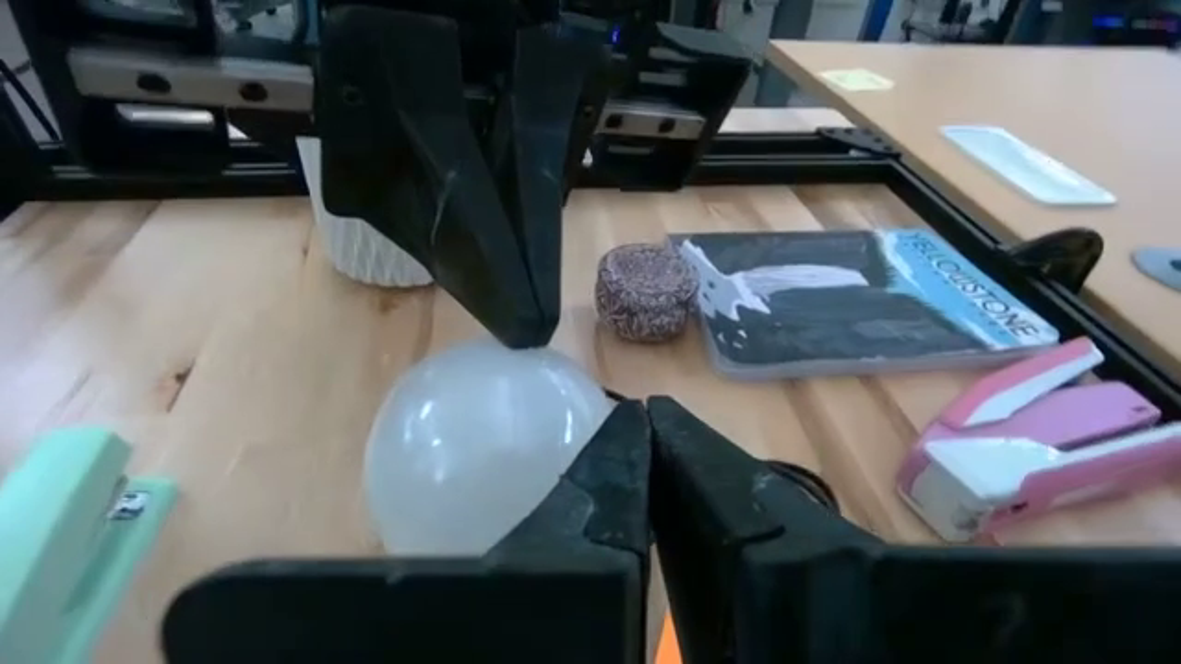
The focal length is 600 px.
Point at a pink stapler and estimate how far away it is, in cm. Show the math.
Pixel: (1030, 449)
Edge pixels: (1004, 370), (1060, 507)
Apparent span = √((1060 - 1004)² + (507 - 370)²) = 148 px
True span ≈ 7.2 cm
Distance from the camera = focal length × true span / apparent span = 600 × 7.2 / 148 = 29.2 cm
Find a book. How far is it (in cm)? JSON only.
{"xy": [825, 303], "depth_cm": 38.8}
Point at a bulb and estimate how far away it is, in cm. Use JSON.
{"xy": [493, 412], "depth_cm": 11.8}
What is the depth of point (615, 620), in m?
0.03
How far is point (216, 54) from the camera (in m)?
0.14
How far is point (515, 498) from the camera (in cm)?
11.5
